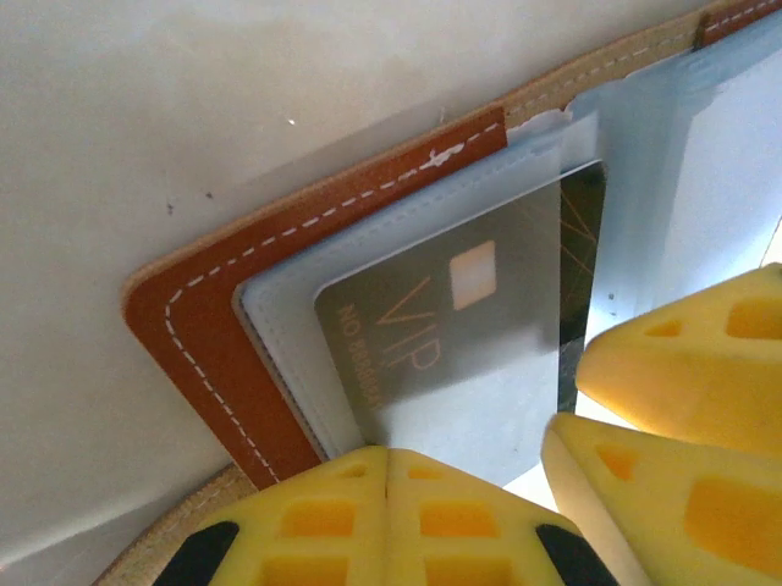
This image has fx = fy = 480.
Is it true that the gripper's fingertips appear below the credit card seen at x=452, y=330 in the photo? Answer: yes
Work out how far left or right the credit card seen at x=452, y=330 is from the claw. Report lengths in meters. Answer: 0.011 meters right
